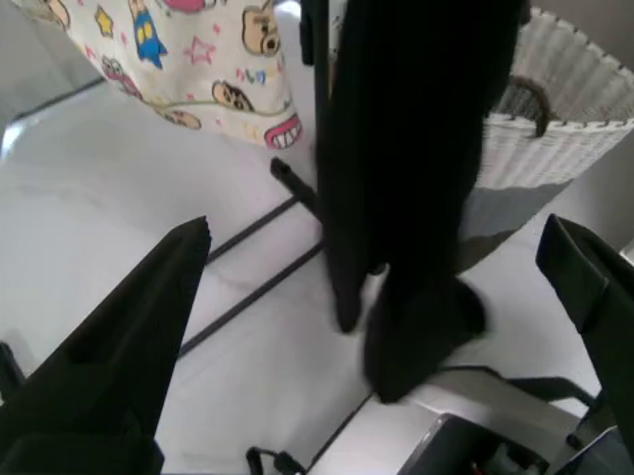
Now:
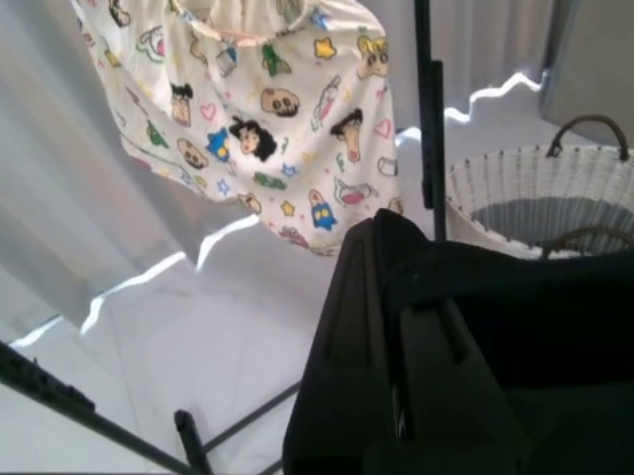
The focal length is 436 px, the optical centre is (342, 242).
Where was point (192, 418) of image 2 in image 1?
[8, 348]
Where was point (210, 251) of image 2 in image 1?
[19, 137]
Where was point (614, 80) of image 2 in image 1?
out of view
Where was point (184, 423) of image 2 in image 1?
out of view
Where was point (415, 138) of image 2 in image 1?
[290, 11]
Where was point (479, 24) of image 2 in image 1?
out of view
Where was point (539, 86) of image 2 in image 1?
out of view
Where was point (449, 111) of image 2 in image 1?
out of view
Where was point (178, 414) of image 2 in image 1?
out of view
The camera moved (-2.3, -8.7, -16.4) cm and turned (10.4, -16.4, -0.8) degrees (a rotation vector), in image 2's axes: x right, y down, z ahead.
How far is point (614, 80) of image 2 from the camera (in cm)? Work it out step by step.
Match in image 1: out of view, so can't triangulate
Estimated depth ≈ 140.9 cm
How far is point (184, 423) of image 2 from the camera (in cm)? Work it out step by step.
Match in image 1: out of view, so can't triangulate
Estimated depth ≈ 109.4 cm
